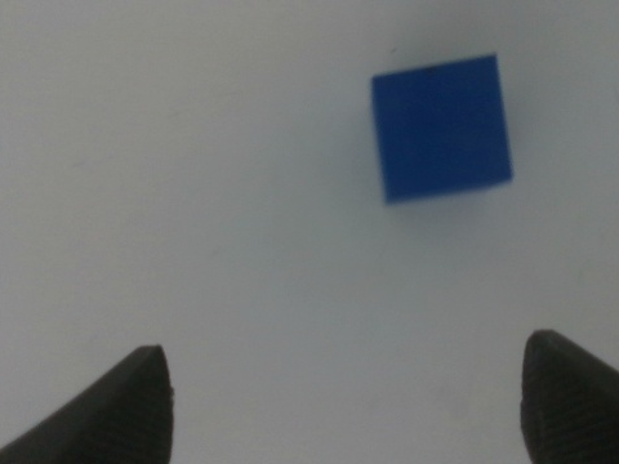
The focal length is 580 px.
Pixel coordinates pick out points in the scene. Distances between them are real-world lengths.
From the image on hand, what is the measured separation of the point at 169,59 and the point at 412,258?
0.496 feet

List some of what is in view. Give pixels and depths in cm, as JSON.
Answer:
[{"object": "blue cube", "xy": [442, 128], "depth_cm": 22.3}]

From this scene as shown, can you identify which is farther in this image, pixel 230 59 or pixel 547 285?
pixel 230 59

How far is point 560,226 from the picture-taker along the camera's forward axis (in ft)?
0.867

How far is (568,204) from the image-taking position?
26.4 centimetres

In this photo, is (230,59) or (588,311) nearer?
(588,311)

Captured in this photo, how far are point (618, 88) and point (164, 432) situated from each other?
0.815 feet

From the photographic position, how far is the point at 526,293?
266 mm

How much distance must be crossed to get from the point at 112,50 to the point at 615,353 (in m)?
0.277

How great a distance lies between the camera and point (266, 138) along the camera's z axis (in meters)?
0.282

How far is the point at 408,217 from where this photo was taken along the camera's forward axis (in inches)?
10.77

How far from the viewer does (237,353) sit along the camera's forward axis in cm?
28.2

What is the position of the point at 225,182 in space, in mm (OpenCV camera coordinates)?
(-41, -24, 284)

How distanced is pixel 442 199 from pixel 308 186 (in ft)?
0.209

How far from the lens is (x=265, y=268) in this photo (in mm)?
281

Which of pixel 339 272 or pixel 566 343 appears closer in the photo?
pixel 566 343

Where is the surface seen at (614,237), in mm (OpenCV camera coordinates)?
(139, 3, 261)

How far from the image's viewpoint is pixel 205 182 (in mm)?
285
